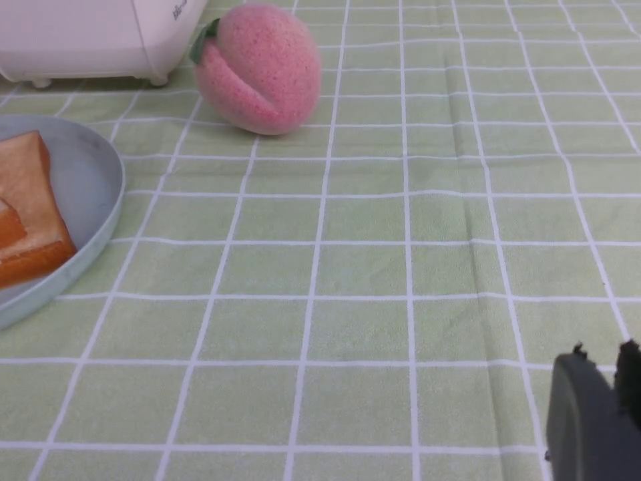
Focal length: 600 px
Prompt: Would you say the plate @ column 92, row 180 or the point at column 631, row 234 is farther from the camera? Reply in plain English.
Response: Ranking the plate @ column 92, row 180 and the point at column 631, row 234 by depth, the farther comes out as the plate @ column 92, row 180.

